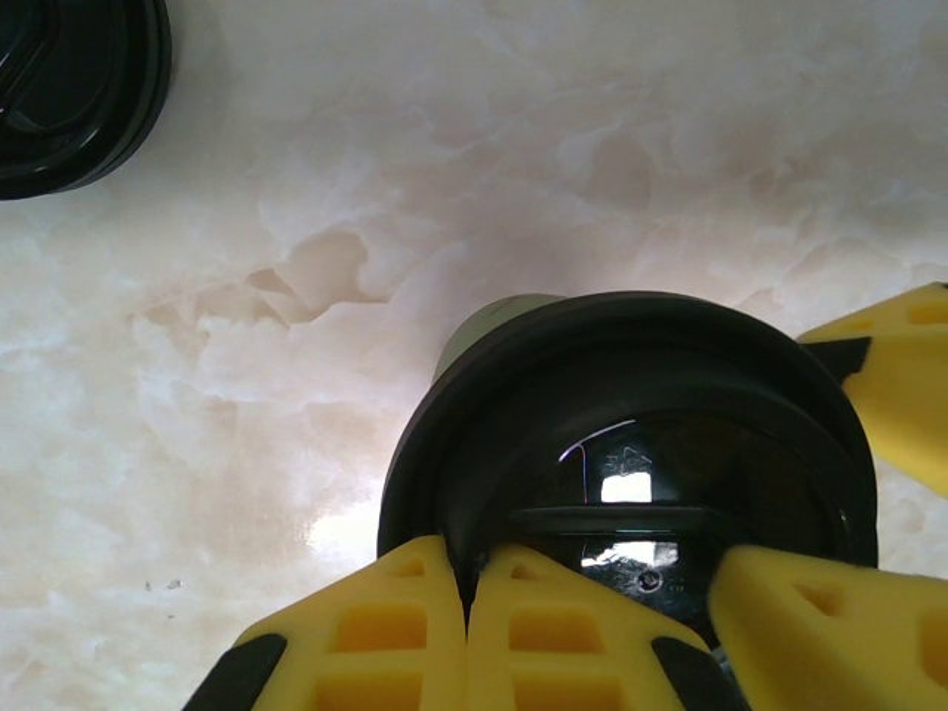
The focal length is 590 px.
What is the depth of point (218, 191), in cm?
18.5
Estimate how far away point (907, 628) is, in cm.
6.5
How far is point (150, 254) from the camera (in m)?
0.188
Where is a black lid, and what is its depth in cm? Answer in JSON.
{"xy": [630, 436], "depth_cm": 8.4}
